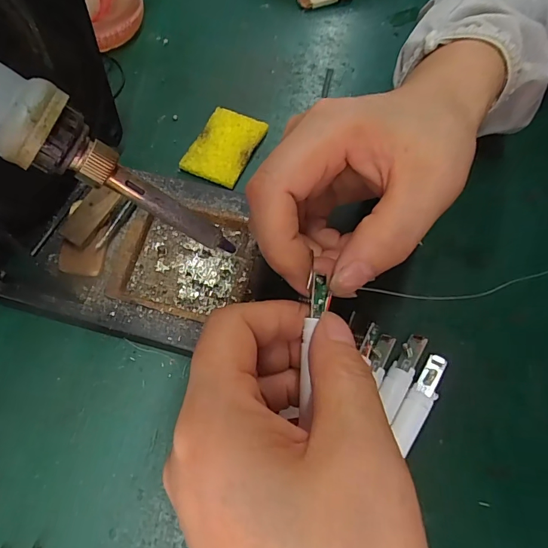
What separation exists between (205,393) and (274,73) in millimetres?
265

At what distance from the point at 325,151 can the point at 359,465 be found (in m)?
0.105

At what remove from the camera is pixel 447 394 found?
228 mm

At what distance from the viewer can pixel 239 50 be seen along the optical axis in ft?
1.030

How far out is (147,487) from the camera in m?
0.193

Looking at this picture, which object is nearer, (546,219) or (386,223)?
(386,223)

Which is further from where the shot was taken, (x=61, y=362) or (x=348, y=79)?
(x=348, y=79)

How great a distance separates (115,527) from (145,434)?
41mm

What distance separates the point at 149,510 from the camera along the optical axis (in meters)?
0.189

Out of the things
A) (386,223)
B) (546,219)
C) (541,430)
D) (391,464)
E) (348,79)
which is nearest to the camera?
(391,464)

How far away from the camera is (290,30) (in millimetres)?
320

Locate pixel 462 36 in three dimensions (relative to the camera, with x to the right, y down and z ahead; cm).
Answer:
(9.3, -12.3, 22.3)

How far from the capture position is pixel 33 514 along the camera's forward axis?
18.2cm

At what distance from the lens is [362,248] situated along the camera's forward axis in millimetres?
161

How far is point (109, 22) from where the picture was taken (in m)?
0.269

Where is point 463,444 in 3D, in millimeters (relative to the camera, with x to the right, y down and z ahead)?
(89, 83, 222)

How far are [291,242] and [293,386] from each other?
0.061m

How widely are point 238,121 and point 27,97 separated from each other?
197 millimetres

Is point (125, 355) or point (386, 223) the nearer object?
point (386, 223)

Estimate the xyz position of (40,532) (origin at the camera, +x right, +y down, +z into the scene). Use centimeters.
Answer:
(-11.0, 12.0, 18.0)

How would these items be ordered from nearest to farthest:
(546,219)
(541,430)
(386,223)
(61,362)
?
1. (386,223)
2. (61,362)
3. (541,430)
4. (546,219)

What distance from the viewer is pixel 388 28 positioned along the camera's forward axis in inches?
13.17

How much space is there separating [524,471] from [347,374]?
14.1cm
